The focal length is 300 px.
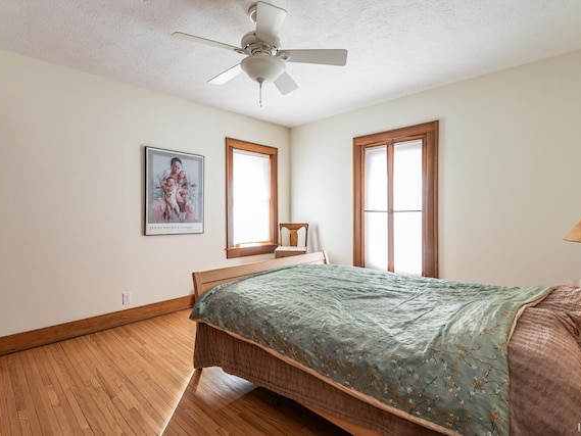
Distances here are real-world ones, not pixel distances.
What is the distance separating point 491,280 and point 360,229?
1.60m

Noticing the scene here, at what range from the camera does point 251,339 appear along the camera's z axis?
174 centimetres

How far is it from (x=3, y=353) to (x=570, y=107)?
17.6ft

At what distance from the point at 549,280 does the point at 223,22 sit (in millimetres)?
3577

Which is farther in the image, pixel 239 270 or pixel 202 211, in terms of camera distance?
pixel 202 211

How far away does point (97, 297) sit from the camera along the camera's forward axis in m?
3.07

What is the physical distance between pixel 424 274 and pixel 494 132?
1686mm

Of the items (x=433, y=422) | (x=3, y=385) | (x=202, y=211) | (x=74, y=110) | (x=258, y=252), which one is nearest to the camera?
(x=433, y=422)

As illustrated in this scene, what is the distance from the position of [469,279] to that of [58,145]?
14.4 feet

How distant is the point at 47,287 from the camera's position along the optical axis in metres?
2.78

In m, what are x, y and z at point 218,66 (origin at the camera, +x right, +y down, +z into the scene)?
(-0.70, -1.46, 2.91)

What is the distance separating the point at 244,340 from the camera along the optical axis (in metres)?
1.79

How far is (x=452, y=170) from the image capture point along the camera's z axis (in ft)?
11.2

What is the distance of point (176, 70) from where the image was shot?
3002mm

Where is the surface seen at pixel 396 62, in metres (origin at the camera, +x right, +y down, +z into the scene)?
(1.01, -1.47, 2.89)

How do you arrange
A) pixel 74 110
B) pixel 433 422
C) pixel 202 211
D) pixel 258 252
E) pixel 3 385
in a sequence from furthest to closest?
pixel 258 252
pixel 202 211
pixel 74 110
pixel 3 385
pixel 433 422

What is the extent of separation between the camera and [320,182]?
4693 millimetres

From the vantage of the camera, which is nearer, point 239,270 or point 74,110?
point 239,270

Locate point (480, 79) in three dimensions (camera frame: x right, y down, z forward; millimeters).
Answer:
(1981, -1451, 3197)

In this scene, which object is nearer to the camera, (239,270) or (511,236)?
(239,270)

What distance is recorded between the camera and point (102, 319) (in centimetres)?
308

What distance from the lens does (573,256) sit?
2727mm

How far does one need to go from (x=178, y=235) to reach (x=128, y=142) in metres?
1.20
